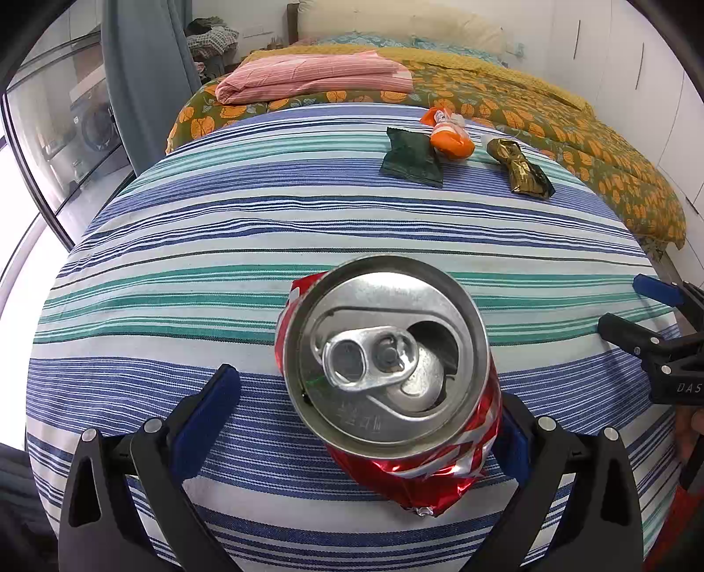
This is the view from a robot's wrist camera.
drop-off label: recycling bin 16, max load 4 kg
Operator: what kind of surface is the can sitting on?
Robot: It's sitting on a striped cloth in white, blue and green.
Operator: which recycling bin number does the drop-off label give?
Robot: The label gives recycling bin 16.
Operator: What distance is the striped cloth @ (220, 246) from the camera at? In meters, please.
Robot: 0.161 meters.
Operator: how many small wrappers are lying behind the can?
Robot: There are three small wrappers behind the can.
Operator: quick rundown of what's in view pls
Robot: A crushed red drink can is up close near the gripper's jaws, with green, orange and gold wrappers behind it. Farther back there's a folded pink blanket on a floral bedspread, with white cupboards on the right and a grey curtain on the left. Part of another gripper shows at the right edge.
